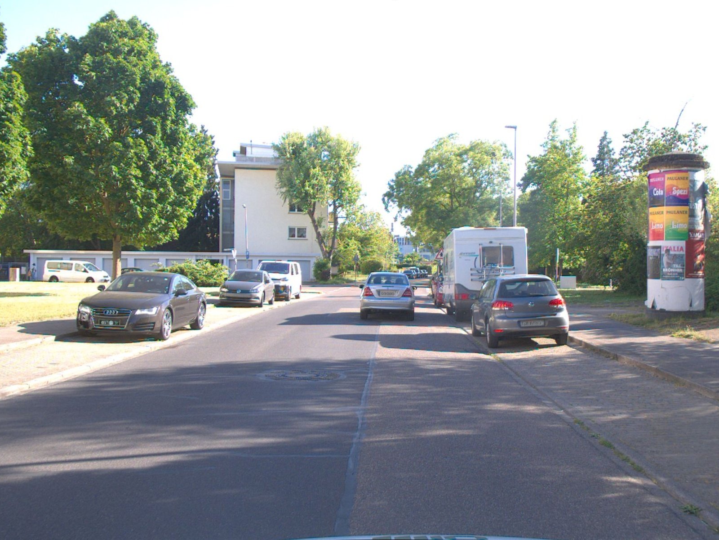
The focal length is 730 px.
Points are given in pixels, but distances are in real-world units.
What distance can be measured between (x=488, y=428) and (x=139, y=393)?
4566 millimetres

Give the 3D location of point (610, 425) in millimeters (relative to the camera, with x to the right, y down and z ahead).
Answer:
(2693, 1583, 7675)

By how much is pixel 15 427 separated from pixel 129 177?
2307 centimetres

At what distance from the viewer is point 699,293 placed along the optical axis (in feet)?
60.5

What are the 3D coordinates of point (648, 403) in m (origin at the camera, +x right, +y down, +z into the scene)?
(3.57, 1.57, 8.83)

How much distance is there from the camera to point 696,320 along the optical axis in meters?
17.8

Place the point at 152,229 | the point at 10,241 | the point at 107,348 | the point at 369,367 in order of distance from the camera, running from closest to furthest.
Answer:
1. the point at 369,367
2. the point at 107,348
3. the point at 152,229
4. the point at 10,241

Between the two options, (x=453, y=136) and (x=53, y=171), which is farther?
(x=453, y=136)

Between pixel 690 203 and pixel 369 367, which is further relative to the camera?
pixel 690 203

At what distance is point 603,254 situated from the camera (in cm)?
4283

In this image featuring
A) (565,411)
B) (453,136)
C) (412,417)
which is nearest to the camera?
(412,417)

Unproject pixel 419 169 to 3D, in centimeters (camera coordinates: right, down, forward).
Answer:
(583, -928, 7021)

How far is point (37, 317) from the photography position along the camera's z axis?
738 inches

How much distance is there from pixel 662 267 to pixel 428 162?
52.6 metres

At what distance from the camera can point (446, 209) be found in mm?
73716

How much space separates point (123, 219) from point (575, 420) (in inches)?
999

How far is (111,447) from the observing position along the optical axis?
6.49 metres

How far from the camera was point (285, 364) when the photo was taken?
11958mm

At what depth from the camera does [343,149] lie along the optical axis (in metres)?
75.1

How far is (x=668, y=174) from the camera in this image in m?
18.6

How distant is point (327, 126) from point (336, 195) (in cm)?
716

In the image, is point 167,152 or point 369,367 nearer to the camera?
point 369,367

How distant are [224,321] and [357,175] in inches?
2333
